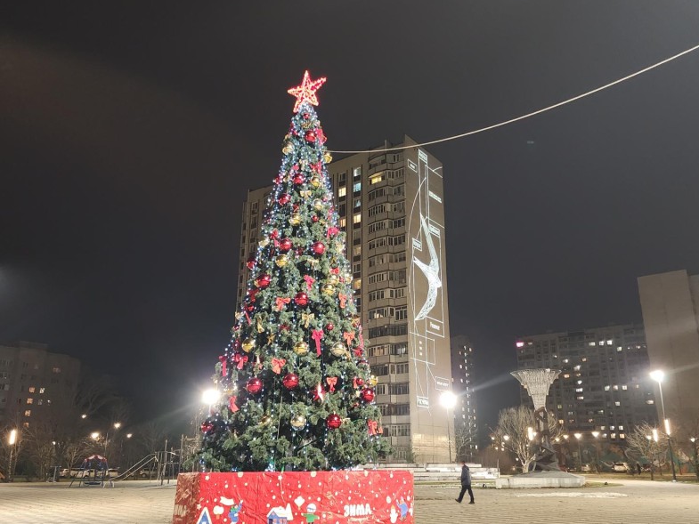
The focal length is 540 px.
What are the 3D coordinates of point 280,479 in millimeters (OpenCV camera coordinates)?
(-1019, 3221, 7966)

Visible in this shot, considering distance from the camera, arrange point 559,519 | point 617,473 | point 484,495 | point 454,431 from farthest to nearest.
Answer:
point 454,431
point 617,473
point 484,495
point 559,519

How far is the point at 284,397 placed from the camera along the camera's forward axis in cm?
953

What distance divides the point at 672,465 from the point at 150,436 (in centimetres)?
5516

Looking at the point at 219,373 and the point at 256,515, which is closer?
the point at 256,515

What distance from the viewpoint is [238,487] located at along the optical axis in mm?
7995

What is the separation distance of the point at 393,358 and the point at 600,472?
29091mm

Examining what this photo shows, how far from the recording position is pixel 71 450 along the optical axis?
48.0 m

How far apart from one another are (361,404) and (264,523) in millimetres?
2932

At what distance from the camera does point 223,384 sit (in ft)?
33.2

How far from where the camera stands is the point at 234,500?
794cm

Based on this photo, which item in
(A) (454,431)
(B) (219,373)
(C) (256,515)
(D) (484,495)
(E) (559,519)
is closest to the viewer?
(C) (256,515)

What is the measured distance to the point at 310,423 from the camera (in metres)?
9.29

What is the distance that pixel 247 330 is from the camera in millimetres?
9970

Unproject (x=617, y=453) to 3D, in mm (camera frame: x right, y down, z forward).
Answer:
(36784, 26325, 72532)

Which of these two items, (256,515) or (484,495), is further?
(484,495)

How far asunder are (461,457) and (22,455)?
55205 millimetres

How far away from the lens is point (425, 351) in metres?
76.4

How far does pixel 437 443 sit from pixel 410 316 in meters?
17.9

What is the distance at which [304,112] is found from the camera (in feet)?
38.9

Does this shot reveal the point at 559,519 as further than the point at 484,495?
No

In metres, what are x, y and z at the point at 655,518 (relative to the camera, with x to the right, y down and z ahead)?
(8.34, 6.99, 14.31)

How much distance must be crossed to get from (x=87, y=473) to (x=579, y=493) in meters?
38.0
